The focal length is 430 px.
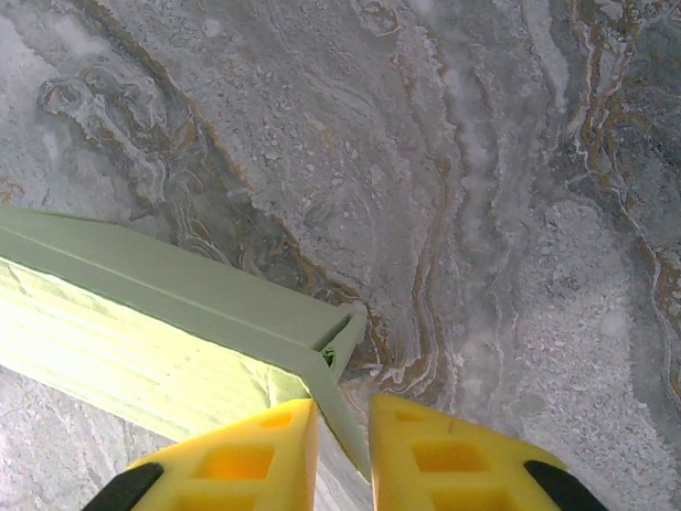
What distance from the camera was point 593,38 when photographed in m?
0.215

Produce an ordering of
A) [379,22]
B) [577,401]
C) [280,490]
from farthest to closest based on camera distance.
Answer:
[379,22]
[577,401]
[280,490]

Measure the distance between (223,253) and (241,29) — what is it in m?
0.125

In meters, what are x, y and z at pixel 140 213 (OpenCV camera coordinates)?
(-0.112, -0.023, 0.239)

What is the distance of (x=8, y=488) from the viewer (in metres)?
0.241

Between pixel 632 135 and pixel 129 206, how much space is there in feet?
0.873

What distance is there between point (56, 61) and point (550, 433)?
1.111 feet

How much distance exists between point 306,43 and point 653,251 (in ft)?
0.676

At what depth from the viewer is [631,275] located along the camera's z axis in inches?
8.16

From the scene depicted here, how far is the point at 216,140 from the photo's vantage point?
9.30 inches

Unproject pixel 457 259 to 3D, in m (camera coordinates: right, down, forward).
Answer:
(0.059, 0.002, 0.218)

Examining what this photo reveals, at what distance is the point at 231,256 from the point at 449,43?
16.1cm

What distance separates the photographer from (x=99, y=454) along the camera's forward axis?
0.236m

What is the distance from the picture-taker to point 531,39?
0.218 meters

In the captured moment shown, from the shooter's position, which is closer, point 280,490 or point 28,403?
point 280,490

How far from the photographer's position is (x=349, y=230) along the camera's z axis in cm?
22.5

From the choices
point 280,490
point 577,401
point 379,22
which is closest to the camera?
point 280,490

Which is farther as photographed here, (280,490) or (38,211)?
(38,211)

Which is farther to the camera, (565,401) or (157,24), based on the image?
(157,24)

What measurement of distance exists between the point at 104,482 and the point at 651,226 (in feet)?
1.032

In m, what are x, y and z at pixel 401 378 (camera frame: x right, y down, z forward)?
(0.031, 0.062, 0.218)

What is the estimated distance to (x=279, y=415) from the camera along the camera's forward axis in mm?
82

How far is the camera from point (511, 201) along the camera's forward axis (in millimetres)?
216
